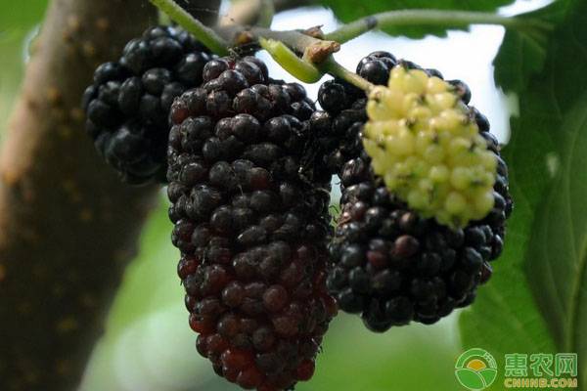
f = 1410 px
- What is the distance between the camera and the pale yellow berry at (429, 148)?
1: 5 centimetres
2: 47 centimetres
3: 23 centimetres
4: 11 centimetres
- 4
